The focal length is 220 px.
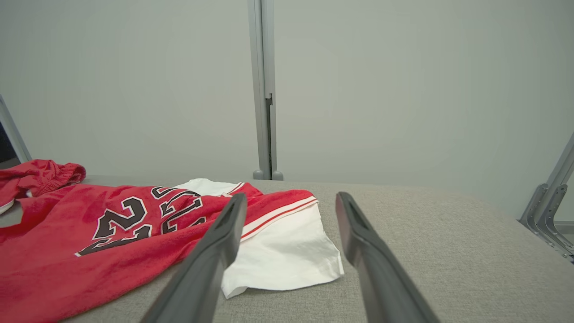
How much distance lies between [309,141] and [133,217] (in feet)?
1.858

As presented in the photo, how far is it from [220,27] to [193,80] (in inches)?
6.94

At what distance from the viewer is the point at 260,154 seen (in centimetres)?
79.0

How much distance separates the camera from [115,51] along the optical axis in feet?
2.194

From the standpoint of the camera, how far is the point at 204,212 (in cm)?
28.1

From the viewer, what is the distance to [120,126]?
0.781 metres

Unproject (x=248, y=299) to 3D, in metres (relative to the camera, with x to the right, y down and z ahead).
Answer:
(-0.037, 0.113, 0.211)

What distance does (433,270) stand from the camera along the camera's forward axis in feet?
0.814

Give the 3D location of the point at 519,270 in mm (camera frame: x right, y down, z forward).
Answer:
(282, 107, 253)

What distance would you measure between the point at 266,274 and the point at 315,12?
666 mm

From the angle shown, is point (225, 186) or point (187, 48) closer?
point (225, 186)

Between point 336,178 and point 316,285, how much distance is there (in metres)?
0.601

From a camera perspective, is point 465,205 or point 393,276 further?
point 465,205

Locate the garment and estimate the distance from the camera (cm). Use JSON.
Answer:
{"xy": [135, 224], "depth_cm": 28.5}

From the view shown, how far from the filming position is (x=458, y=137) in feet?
2.267

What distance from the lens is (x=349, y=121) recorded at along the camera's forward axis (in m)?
0.703

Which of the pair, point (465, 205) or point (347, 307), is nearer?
point (347, 307)

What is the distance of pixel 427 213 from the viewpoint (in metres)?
0.356
